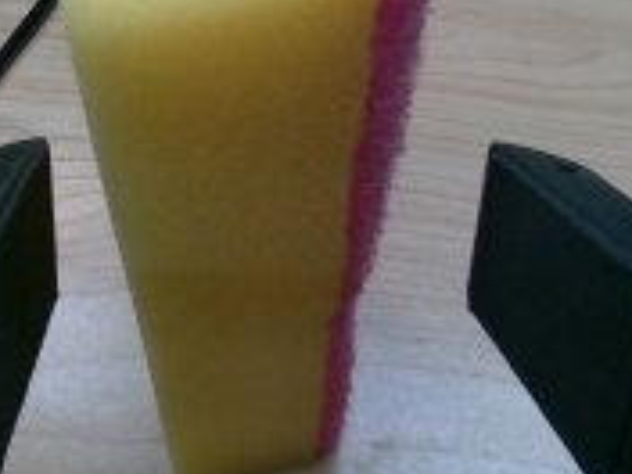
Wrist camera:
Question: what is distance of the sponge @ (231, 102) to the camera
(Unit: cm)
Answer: Approx. 6.7 centimeters

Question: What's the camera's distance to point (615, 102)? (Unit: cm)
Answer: Approx. 20.1 centimeters

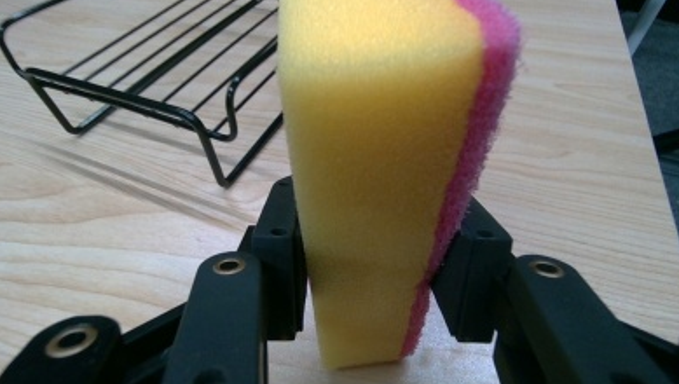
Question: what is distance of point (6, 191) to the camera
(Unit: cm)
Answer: Approx. 19.1 centimeters

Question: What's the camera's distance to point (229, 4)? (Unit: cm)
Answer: Approx. 33.0 centimeters

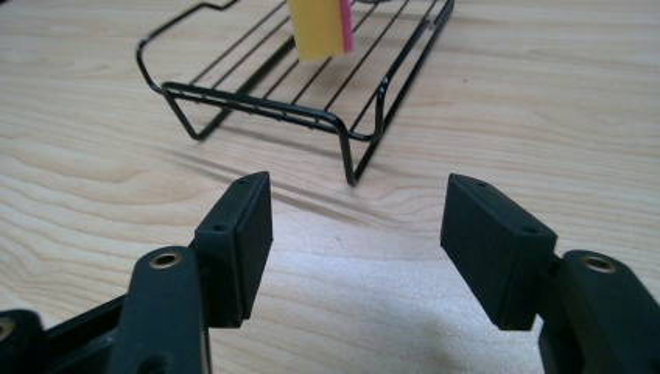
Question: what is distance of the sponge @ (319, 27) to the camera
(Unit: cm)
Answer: Approx. 17.2 centimeters

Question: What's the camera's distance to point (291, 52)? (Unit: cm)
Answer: Approx. 26.8 centimeters

